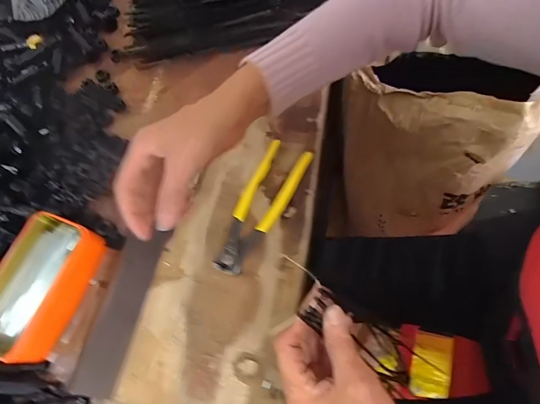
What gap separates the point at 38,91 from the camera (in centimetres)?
51.4

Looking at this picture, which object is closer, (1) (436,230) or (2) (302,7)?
(2) (302,7)

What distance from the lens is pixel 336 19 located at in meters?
0.318

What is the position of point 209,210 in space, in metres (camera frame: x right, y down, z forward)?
(-0.070, 0.010, 0.422)

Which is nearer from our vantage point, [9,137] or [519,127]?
[9,137]

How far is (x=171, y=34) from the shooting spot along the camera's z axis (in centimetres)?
52.8

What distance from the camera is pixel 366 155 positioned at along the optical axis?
76.9 cm

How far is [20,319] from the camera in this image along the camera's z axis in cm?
39.0

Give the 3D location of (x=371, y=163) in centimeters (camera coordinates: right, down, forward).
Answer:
(21.6, -8.3, 77.7)

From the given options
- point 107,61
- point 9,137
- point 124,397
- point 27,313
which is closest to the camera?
point 124,397

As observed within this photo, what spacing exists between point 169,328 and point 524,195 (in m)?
1.136

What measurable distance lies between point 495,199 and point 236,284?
1.041 metres

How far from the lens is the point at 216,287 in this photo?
38.9 centimetres

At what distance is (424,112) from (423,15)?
0.343 meters

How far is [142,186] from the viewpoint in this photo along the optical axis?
0.301m

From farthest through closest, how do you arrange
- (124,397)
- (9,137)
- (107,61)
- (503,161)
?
(503,161), (107,61), (9,137), (124,397)

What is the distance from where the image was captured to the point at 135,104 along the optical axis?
502 mm

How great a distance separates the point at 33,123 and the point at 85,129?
2.70 inches

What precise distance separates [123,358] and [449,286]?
0.401 metres

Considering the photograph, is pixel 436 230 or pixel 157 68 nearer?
pixel 157 68

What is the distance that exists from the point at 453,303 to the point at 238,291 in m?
0.287

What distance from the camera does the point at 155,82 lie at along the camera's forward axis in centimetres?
51.5

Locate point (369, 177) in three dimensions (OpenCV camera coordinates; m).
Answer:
(0.220, -0.054, 0.805)
